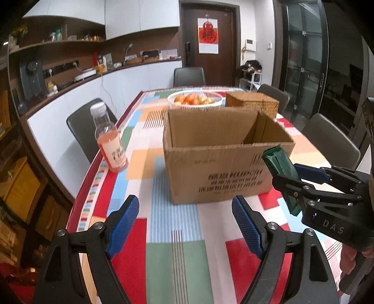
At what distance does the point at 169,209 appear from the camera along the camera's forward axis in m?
0.29

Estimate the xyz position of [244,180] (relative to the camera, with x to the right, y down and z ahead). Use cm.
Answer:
(11.1, 4.0, 25.3)

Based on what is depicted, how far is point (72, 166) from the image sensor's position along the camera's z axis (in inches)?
32.20

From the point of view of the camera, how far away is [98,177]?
36.5 centimetres

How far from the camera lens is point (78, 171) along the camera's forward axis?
882 mm

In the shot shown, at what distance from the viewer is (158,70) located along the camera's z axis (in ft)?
5.47

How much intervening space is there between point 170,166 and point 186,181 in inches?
1.71

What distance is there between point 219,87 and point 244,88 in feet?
4.28

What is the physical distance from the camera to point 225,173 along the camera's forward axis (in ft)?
0.77

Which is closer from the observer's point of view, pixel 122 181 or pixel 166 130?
pixel 166 130

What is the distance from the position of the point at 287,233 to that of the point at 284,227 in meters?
0.24

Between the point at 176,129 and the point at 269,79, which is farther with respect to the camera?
the point at 269,79

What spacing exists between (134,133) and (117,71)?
1.69 m

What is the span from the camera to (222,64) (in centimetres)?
204.8

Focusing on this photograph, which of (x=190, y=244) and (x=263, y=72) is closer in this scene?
(x=190, y=244)

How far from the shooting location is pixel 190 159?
208 mm

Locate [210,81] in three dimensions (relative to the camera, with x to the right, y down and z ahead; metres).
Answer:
(0.443, -1.380, 2.269)
